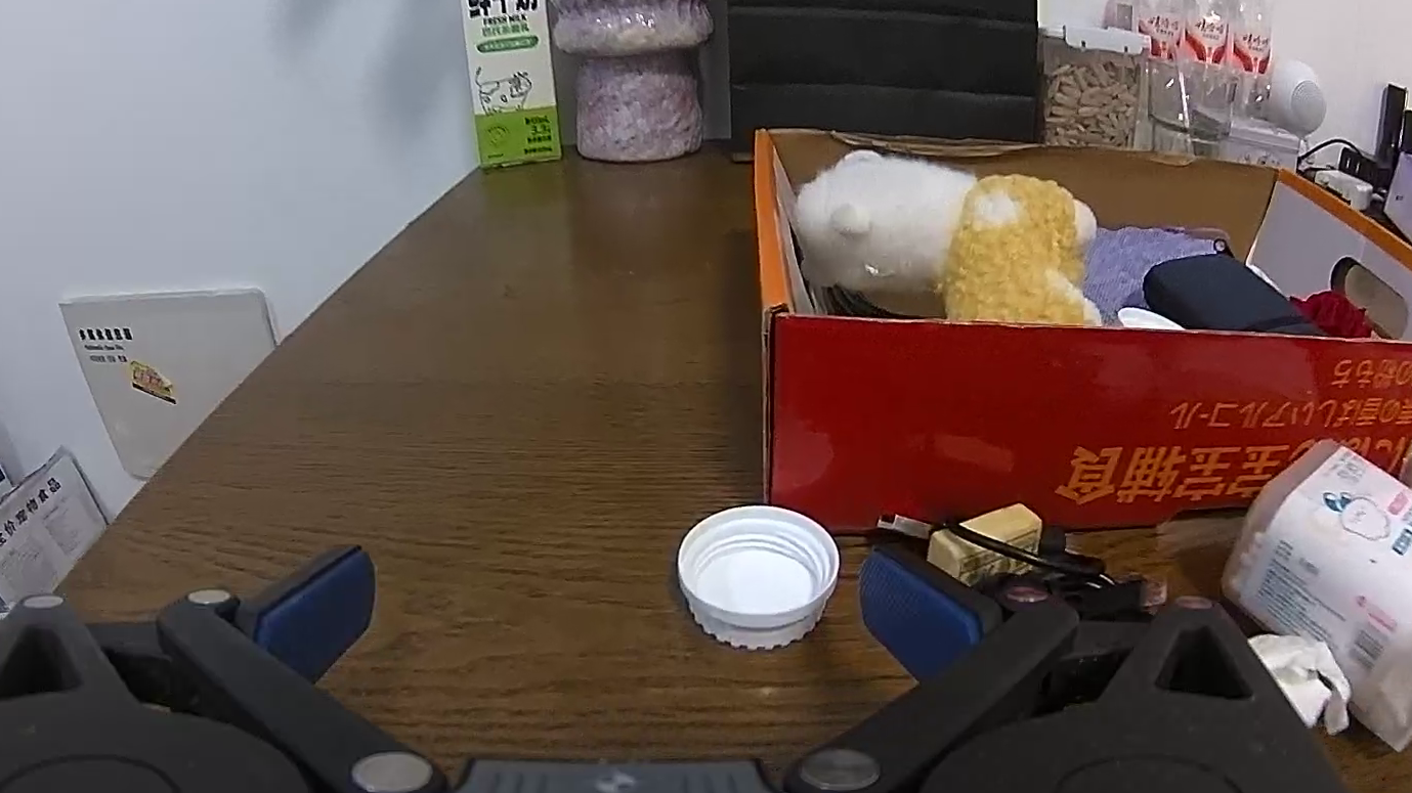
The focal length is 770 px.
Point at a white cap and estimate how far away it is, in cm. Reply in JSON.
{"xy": [759, 588], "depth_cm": 18.1}
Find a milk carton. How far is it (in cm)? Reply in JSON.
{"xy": [508, 36], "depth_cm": 59.9}
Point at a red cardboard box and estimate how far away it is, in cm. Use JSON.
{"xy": [1035, 414], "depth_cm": 17.9}
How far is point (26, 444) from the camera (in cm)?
114.7
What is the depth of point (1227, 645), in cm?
6.8
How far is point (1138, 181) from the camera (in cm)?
34.4
